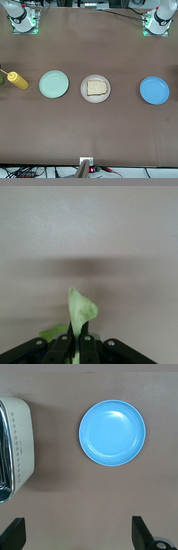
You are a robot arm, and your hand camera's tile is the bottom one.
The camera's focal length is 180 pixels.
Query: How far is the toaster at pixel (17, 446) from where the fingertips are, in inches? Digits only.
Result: 12.2
